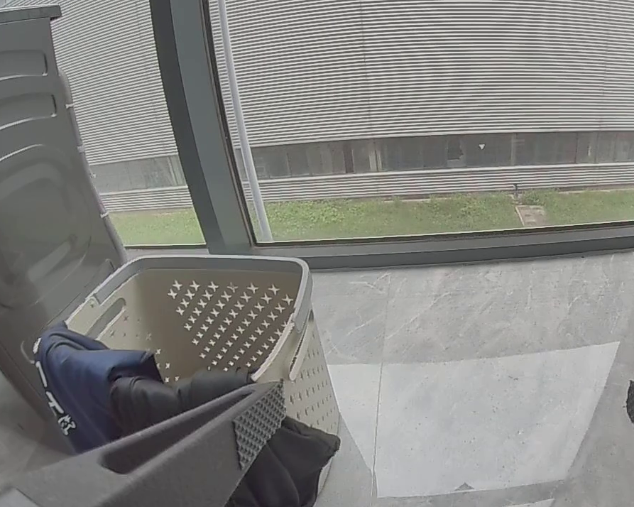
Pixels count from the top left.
(1) I'd like the distance from the camera to the spot at [383, 157]. [millimetres]
Solution: 1044
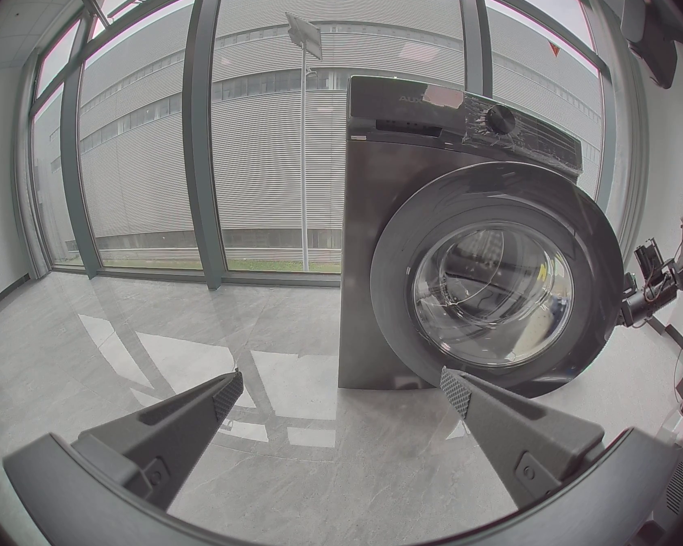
(2) I'd like the distance from the camera to the spot at [367, 445]. [millimetres]
Solution: 498
